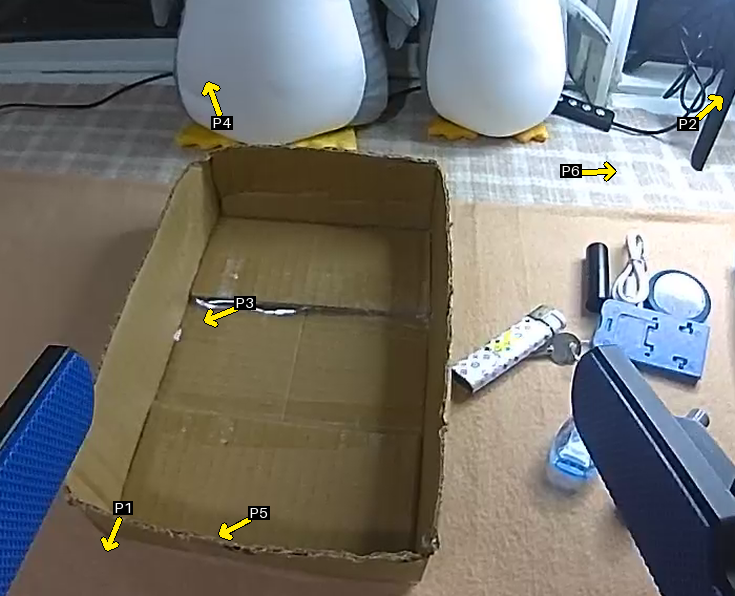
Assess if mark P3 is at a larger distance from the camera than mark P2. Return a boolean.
false

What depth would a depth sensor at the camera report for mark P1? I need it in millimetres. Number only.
308

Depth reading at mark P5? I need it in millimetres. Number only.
312

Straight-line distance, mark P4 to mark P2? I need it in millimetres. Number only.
434

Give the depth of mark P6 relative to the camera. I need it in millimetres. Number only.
515

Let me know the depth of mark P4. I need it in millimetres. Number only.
481

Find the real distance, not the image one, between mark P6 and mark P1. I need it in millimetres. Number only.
465

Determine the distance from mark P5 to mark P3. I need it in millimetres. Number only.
144

